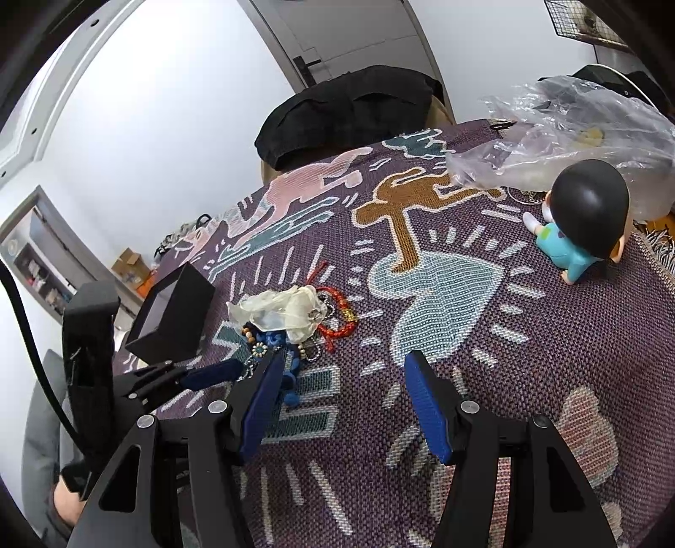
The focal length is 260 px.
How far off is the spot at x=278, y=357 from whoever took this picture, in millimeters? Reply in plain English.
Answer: The spot at x=278, y=357 has a depth from the camera of 114 millimeters.
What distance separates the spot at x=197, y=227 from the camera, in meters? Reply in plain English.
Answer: The estimated depth of the spot at x=197, y=227 from the camera is 1.700 meters.
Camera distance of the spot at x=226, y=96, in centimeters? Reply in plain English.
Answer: In this image, the depth of the spot at x=226, y=96 is roughly 118.8 centimeters.
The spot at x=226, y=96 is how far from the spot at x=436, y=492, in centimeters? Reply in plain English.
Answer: A straight line from the spot at x=436, y=492 to the spot at x=226, y=96 would be 189.5 centimeters long.
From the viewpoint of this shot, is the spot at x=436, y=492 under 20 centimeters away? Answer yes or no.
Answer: Yes
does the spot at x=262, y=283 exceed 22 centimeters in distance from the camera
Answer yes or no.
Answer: Yes
